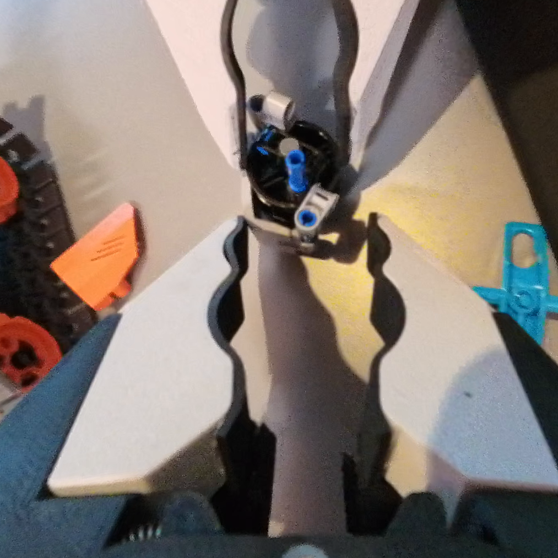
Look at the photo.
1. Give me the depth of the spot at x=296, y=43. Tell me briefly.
Looks like 171 mm.
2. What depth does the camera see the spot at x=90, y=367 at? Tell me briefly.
Close to 83 mm.
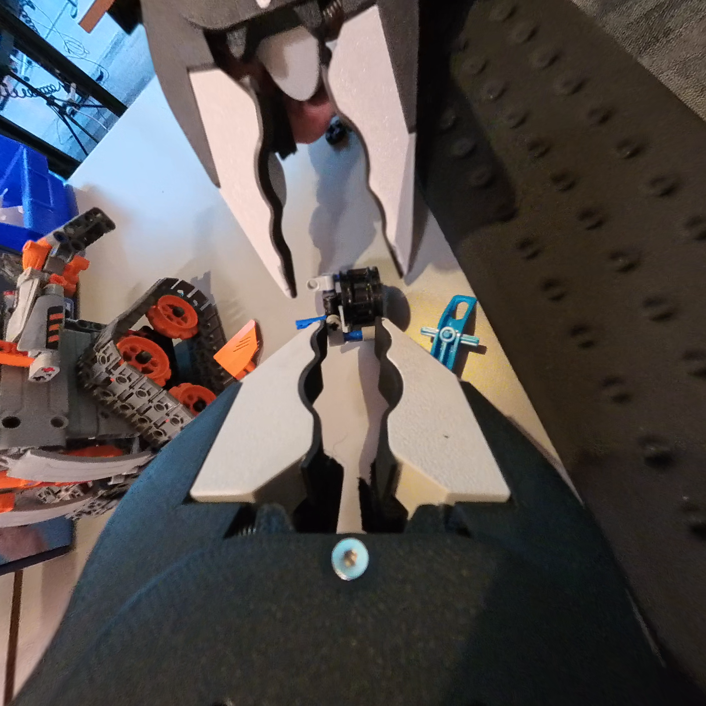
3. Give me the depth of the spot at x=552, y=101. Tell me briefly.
Looks like 136 mm.
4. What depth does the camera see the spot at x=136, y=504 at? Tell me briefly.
Close to 61 mm.
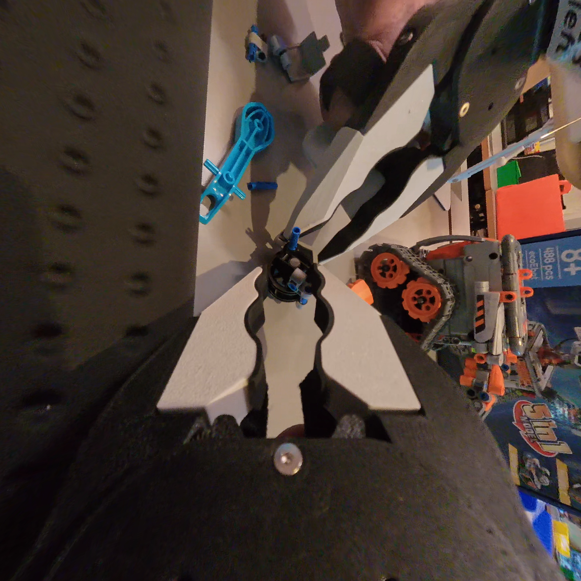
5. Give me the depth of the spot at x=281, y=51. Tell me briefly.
Looks like 183 mm.
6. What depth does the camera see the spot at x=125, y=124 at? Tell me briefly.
Close to 102 mm.
